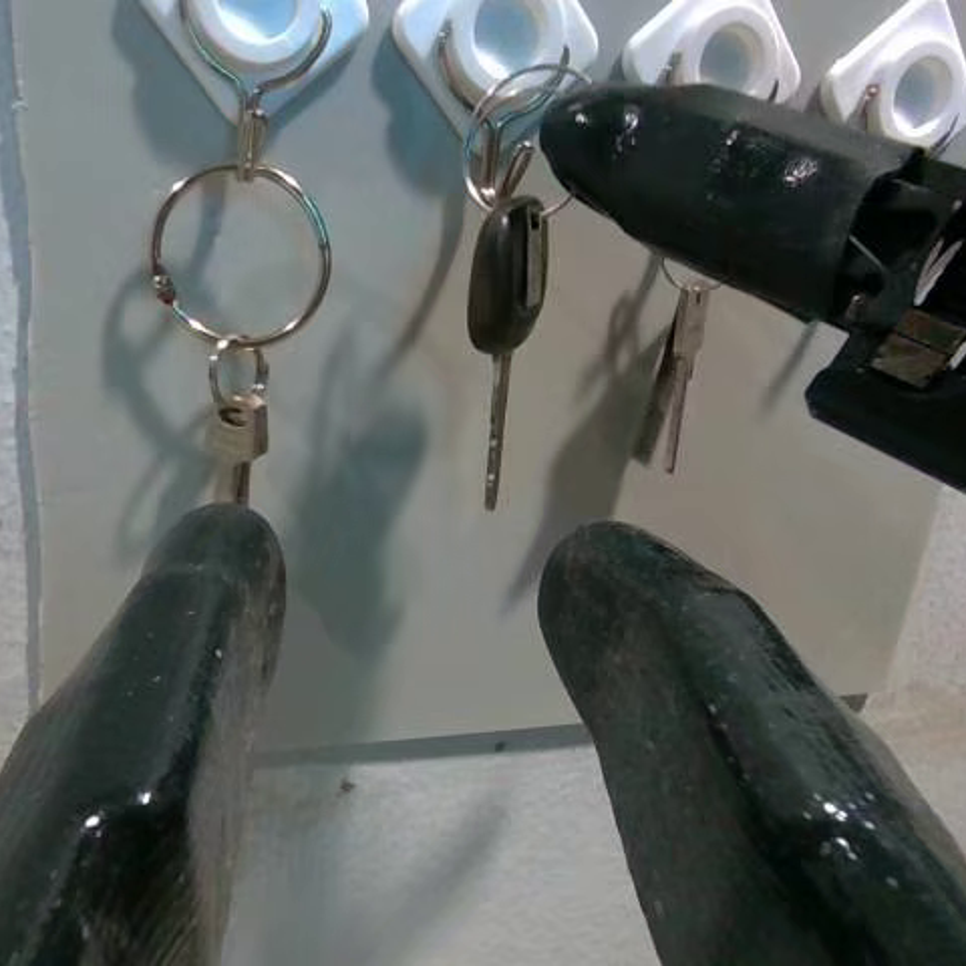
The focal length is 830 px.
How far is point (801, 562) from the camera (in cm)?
27.3
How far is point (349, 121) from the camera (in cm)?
19.1
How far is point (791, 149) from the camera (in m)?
0.14
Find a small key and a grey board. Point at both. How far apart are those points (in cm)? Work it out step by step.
Small key: pixel (240, 423), depth ≈ 20.1 cm
Grey board: pixel (411, 642), depth ≈ 24.0 cm
Difference across the image ≈ 7.5 cm
Depth difference = 24.0 - 20.1 = 3.9 cm
Straight-line distance = sqrt(difference across the image^2 + depth difference^2) = sqrt(7.5^2 + 3.9^2) = 8.5 cm
